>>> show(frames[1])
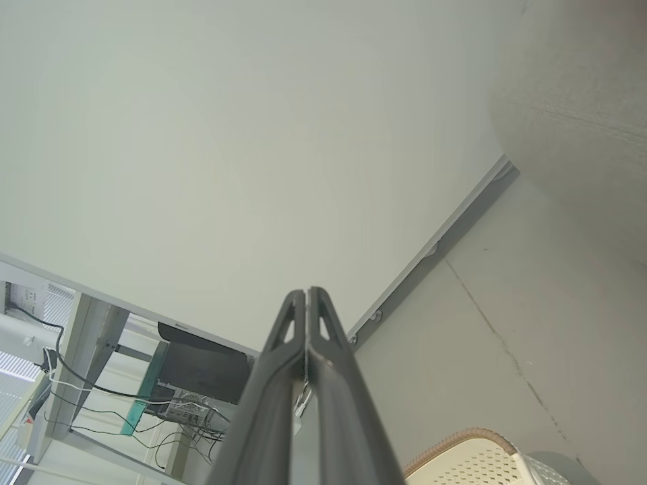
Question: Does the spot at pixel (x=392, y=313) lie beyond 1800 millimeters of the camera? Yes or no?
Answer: no

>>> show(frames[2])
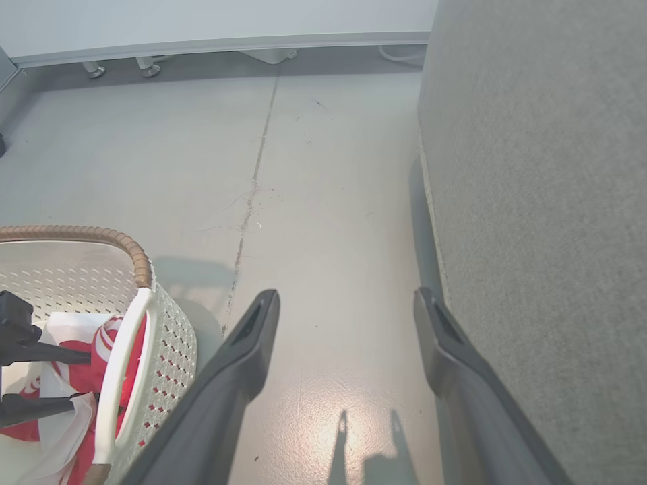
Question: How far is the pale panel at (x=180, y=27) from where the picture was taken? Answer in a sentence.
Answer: The camera is 514 millimeters from the pale panel at (x=180, y=27).

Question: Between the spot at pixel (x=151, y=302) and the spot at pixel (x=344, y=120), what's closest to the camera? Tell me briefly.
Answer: Closer: the spot at pixel (x=151, y=302)

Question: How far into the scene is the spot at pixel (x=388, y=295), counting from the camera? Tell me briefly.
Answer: 377 millimeters.

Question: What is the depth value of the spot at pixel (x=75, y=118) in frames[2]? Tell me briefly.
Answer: 619 millimeters or so.

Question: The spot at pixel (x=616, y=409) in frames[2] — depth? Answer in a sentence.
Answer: I'd estimate 89 millimeters.

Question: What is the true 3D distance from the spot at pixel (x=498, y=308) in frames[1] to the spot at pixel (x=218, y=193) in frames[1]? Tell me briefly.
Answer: Roughly 573 millimeters.

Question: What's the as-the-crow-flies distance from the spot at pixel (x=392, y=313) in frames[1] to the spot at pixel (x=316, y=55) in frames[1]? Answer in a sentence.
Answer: I'd say 636 millimeters.

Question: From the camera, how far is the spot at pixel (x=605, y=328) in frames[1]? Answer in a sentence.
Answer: The depth is 455 millimeters.

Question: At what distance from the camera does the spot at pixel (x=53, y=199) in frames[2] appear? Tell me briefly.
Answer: 513 millimeters or so.

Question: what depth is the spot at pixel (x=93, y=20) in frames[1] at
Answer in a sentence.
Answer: That's 485 millimeters.

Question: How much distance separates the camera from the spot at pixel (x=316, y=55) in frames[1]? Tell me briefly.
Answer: Looks like 558 millimeters.

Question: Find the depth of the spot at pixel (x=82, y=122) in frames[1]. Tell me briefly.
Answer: Estimated at 555 millimeters.

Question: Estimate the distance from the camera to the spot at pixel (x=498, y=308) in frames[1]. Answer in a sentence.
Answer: It's 613 millimeters away.

